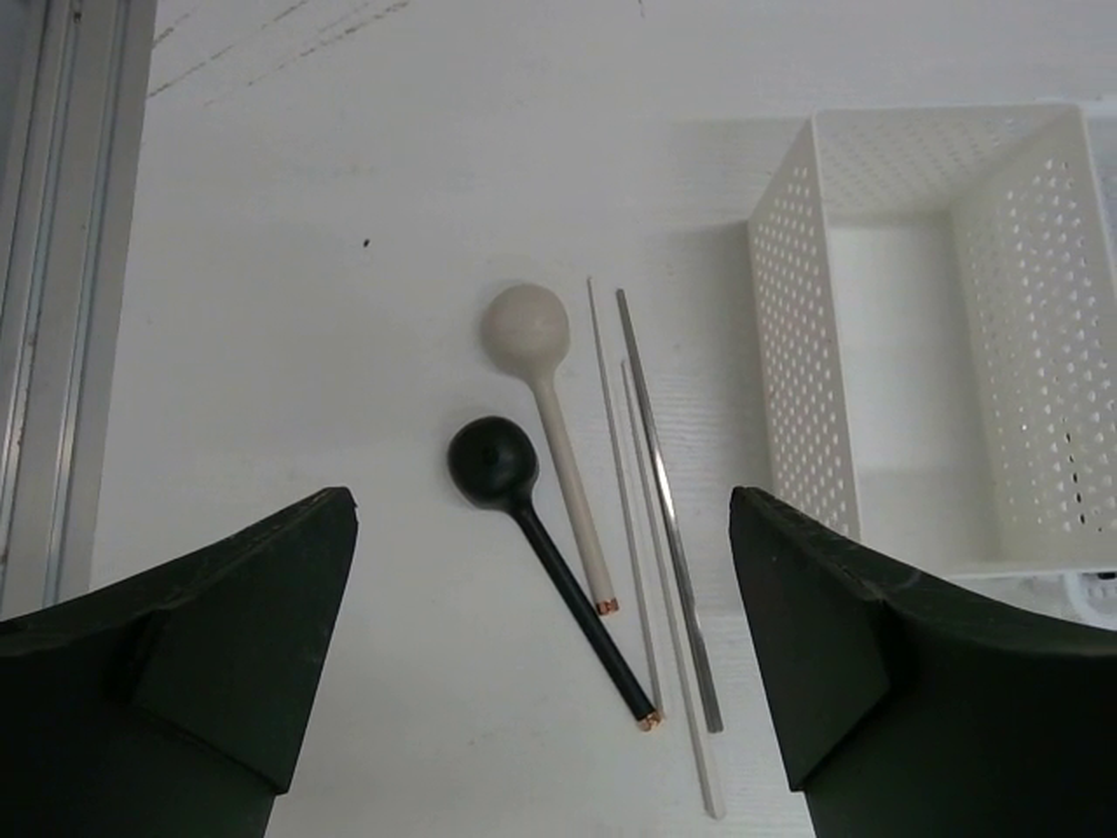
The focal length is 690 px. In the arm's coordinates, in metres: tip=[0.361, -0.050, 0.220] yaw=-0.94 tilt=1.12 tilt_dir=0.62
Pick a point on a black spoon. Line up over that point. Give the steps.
Black spoon: at (494, 463)
Going straight down, the gripper lands at: (546, 552)
Offset right in the image ≈ -0.025 m
Offset up in the image ≈ 0.043 m
Image right, in the arm's axes = (cos(yaw), sin(yaw)) = (cos(-0.94), sin(-0.94)) = (0.590, -0.808)
Image up, in the arm's axes = (-sin(yaw), cos(yaw)) = (0.808, 0.590)
Move = offset right × image right + offset up × image up = -0.025 × (0.590, -0.808) + 0.043 × (0.808, 0.590) = (0.020, 0.046) m
New position = tip + move = (0.361, -0.050) + (0.020, 0.046) = (0.381, -0.004) m
Length of the move = √(0.020² + 0.046²) = 0.050 m
Lined up already (within 0.02 m)? 0.050 ≥ 0.02, so no
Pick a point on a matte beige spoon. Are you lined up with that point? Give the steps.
Matte beige spoon: at (526, 327)
Going straight down, the gripper lands at: (546, 552)
Offset right in the image ≈ -0.010 m
Offset up in the image ≈ 0.112 m
Image right, in the arm's axes = (cos(yaw), sin(yaw)) = (cos(-0.94), sin(-0.94)) = (0.590, -0.808)
Image up, in the arm's axes = (-sin(yaw), cos(yaw)) = (0.808, 0.590)
Move = offset right × image right + offset up × image up = -0.010 × (0.590, -0.808) + 0.112 × (0.808, 0.590) = (0.085, 0.074) m
New position = tip + move = (0.361, -0.050) + (0.085, 0.074) = (0.446, 0.024) m
Length of the move = √(0.085² + 0.074²) = 0.113 m
Lined up (within 0.02 m)? 0.113 ≥ 0.02, so no
